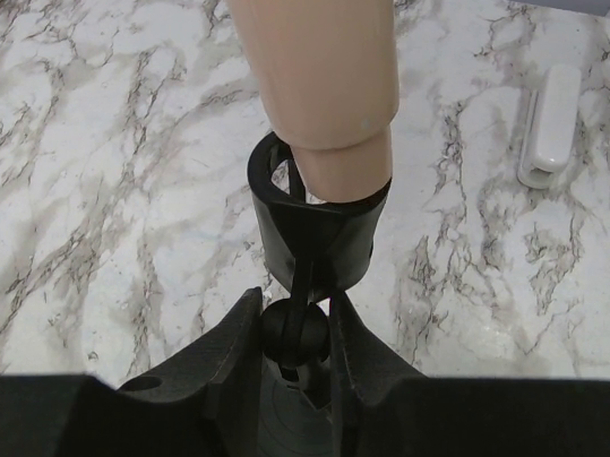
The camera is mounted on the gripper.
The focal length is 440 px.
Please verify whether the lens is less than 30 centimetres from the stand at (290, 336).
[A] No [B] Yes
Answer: B
